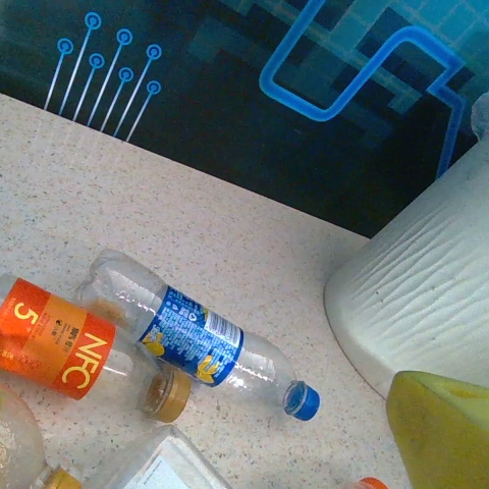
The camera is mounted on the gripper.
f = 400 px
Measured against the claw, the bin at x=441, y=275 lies right.
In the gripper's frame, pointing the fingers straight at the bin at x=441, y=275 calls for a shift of 9.0 in to the right and 4.6 in down.
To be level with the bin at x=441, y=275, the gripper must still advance 9.7 in.
